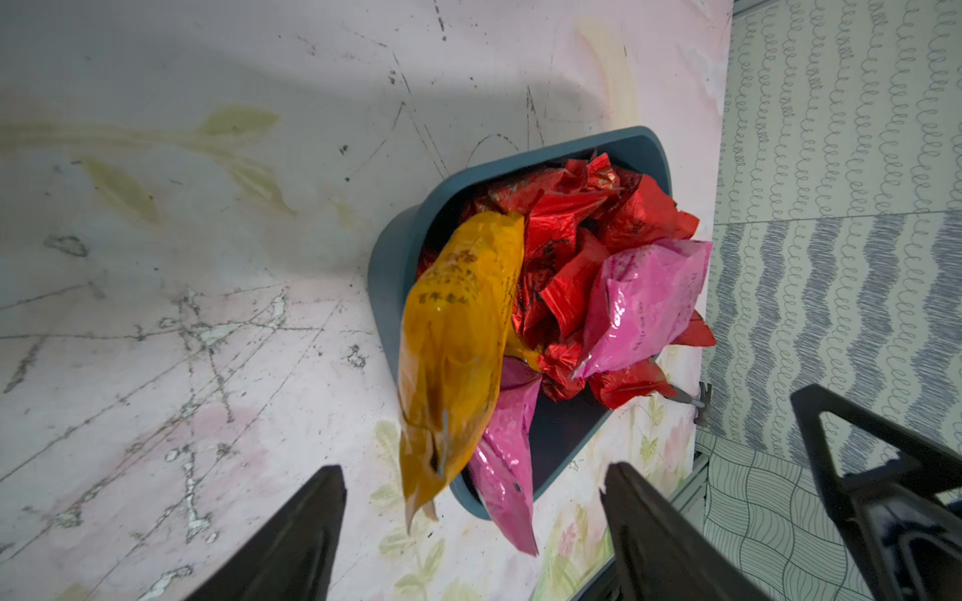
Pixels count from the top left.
What's the approach distance from the fingertips to the pink packet at (499,464)? No need to be exact.
~1 inch.
